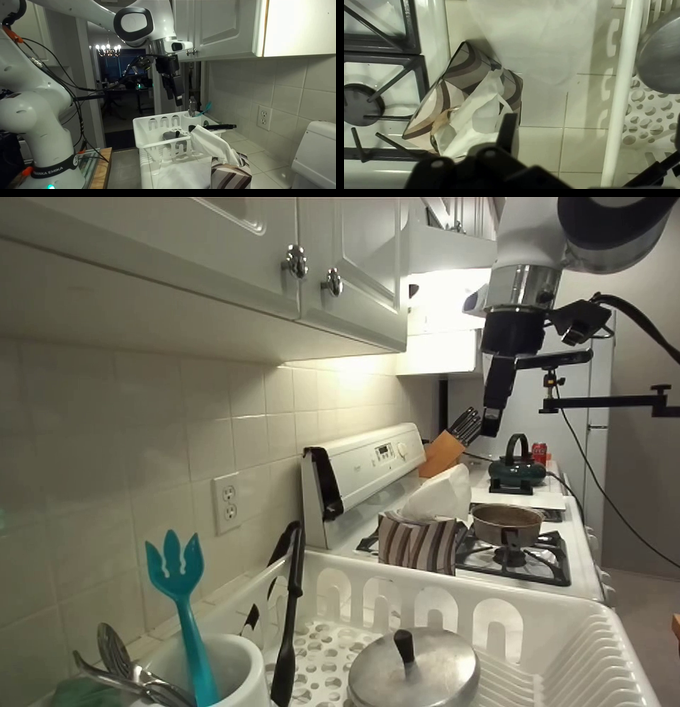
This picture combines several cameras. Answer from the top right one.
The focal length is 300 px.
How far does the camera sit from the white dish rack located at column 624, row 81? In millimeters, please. Roughly 362 millimeters.
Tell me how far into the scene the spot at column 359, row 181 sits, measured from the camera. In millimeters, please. Roughly 650 millimeters.
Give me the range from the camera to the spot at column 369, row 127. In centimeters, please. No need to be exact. Roughly 60 centimeters.
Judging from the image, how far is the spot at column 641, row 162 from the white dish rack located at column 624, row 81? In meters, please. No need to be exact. Roughly 0.23 meters.
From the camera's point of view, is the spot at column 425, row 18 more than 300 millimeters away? Yes.
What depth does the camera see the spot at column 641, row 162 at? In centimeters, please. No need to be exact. Roughly 52 centimeters.
